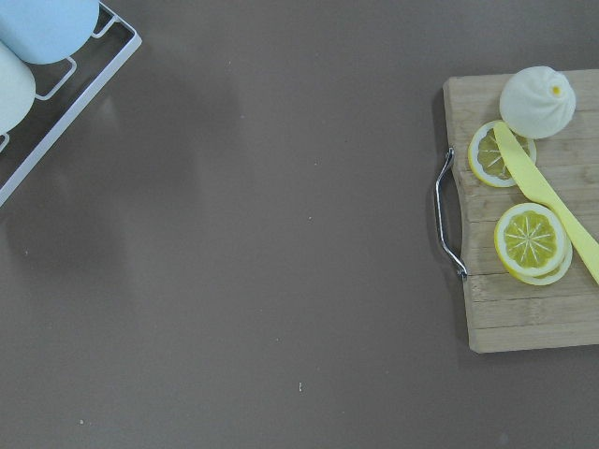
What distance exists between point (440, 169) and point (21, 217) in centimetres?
36.8

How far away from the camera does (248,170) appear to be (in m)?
0.383

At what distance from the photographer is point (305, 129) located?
387 millimetres

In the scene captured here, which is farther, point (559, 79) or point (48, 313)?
point (48, 313)

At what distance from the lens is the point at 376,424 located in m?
0.362

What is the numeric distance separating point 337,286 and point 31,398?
27.2cm

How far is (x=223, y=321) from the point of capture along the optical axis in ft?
1.211

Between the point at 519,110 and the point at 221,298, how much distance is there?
0.290m

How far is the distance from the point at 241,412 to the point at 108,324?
0.135 metres

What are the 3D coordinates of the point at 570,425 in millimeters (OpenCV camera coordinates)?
(227, 167, 363)

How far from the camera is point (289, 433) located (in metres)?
0.360

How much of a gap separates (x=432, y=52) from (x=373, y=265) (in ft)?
0.659

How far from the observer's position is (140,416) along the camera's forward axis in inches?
14.18

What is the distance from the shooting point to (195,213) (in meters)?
0.378

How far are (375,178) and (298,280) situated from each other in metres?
0.112

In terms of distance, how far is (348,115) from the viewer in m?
0.389

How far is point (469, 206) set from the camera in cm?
37.0

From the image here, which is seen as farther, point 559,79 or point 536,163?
point 536,163

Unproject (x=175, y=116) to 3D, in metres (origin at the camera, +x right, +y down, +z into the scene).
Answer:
(-0.111, -0.098, 0.387)

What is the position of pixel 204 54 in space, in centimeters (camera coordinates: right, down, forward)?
(-8.6, -15.6, 39.3)
